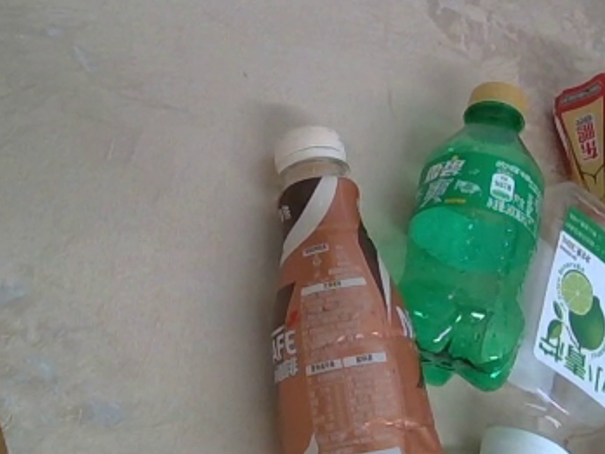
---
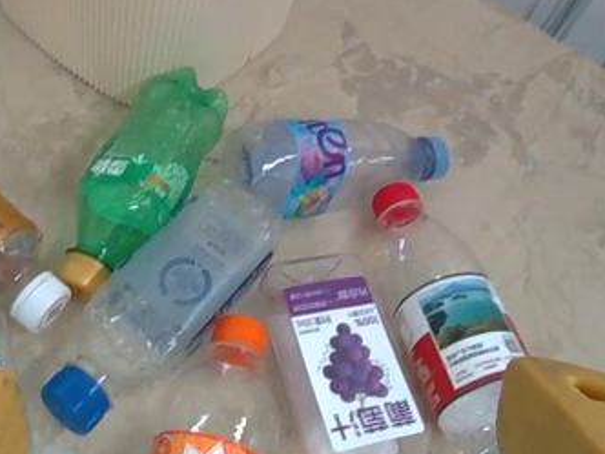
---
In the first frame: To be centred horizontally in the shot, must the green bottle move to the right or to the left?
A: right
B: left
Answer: B
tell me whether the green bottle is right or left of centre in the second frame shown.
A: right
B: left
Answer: B
